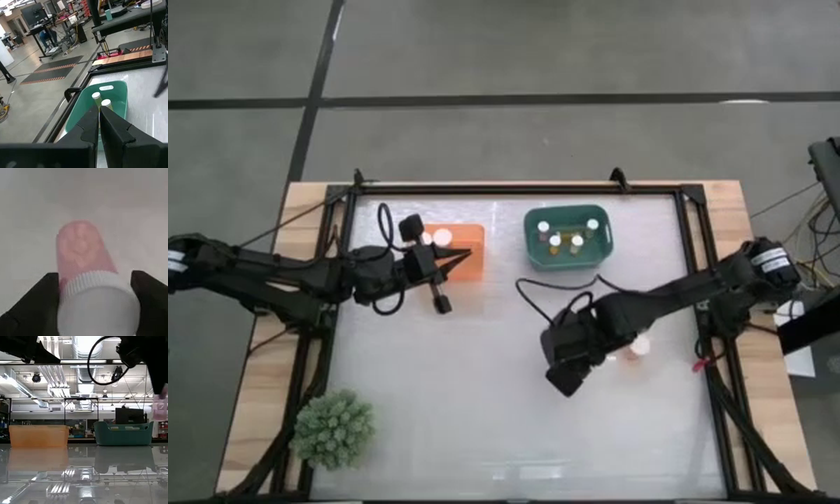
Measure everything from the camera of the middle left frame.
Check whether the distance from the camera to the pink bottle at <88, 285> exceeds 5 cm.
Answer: Yes.
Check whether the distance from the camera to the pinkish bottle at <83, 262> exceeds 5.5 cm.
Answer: Yes.
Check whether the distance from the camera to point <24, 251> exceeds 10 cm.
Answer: Yes.
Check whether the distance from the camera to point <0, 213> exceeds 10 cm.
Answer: Yes.
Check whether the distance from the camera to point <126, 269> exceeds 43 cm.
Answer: No.
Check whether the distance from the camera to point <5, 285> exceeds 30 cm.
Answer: No.
